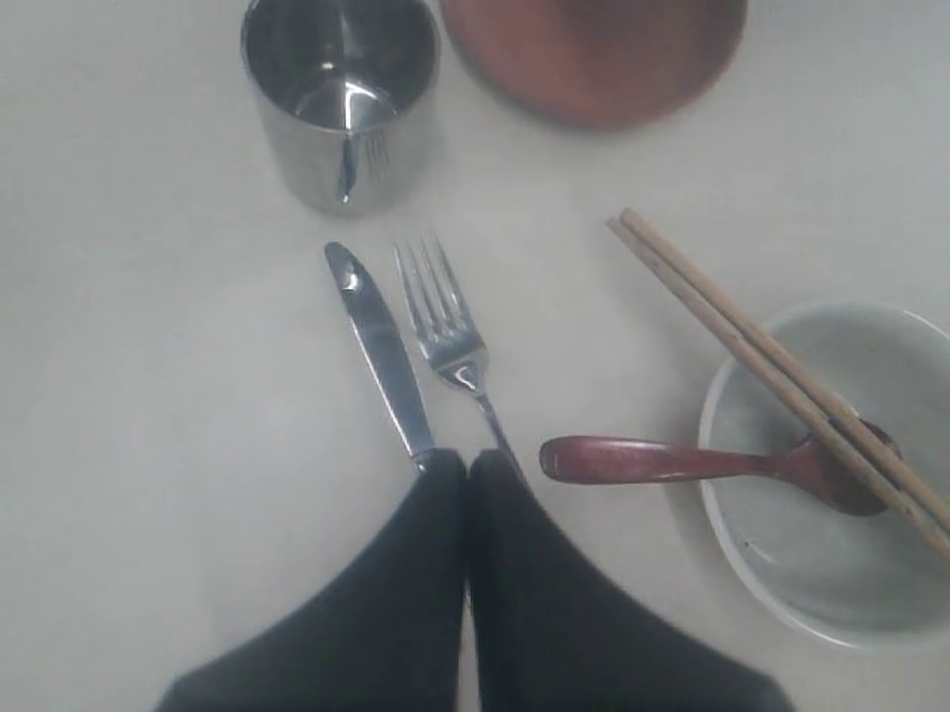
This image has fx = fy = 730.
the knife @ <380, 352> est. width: 0.7 inches
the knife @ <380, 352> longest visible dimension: 4.0 inches
